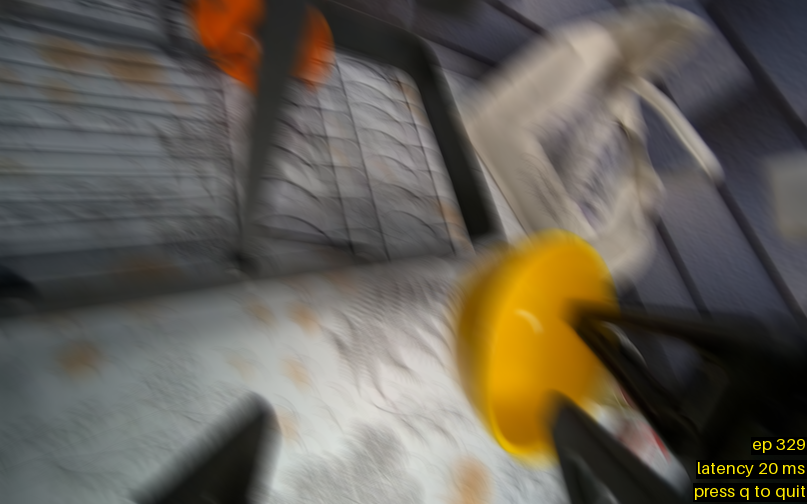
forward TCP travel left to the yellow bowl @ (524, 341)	81 millimeters
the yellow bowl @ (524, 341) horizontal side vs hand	right
